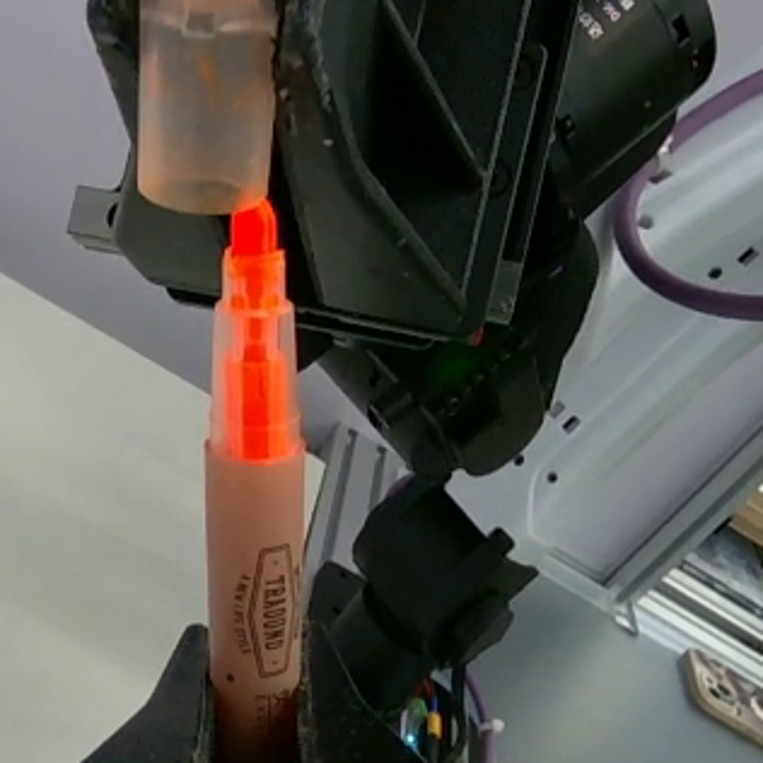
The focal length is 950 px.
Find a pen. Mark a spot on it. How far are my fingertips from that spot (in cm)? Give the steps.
Where the fingertips would meet: pixel (256, 645), depth ≈ 14.9 cm
Pen: pixel (257, 452), depth ≈ 9.9 cm
Forward = object depth − fingertip depth = 9.9 − 14.9 = -5.0 cm
Right of the fingertips ≈ 0.1 cm
Down from the fingertips ≈ -2.6 cm
Straight-line distance = √(forward² + right² + down²) = √((-5.0)² + 0.1² + (-2.6)²) = 5.6 cm
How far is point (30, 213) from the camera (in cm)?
76.7
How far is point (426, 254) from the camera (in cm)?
13.3
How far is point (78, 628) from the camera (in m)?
0.502
